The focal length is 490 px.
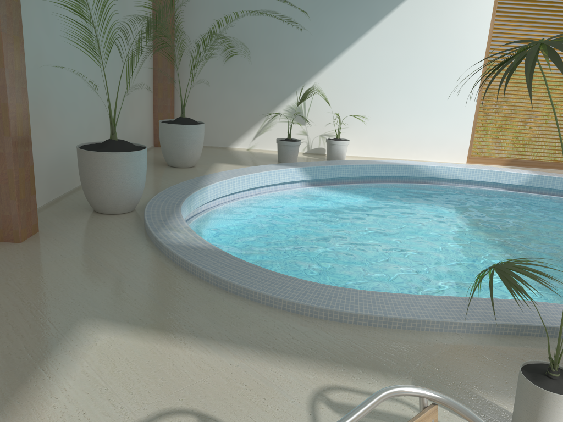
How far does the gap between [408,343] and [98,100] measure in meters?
4.94

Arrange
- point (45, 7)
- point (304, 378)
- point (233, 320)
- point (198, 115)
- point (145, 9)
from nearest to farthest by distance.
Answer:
point (304, 378)
point (233, 320)
point (45, 7)
point (145, 9)
point (198, 115)

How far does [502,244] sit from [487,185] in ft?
10.3

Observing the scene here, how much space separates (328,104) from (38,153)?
533 centimetres

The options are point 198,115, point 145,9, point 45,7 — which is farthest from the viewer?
point 198,115

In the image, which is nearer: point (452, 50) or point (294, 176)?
point (294, 176)

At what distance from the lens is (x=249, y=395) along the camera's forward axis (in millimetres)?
2307

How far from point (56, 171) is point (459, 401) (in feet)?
14.6

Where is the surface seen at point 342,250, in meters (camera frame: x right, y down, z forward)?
(0.63, 0.40, 5.00)

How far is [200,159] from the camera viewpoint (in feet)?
25.7

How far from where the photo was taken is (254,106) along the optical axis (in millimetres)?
8802

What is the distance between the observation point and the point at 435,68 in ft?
28.0

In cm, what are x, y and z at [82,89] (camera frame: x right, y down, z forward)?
(-229, -140, 562)

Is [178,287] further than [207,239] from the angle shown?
No

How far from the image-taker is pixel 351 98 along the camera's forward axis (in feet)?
28.6

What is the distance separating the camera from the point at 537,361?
2.16 m

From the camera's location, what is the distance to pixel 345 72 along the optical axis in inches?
338

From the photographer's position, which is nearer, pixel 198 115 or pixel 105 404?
pixel 105 404

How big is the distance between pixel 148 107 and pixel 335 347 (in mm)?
6540

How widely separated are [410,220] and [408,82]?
11.4 feet

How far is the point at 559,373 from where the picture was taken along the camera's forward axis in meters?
2.01

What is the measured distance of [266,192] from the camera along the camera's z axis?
7066 millimetres

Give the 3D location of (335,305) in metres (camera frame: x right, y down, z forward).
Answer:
(0.34, 0.60, 3.08)
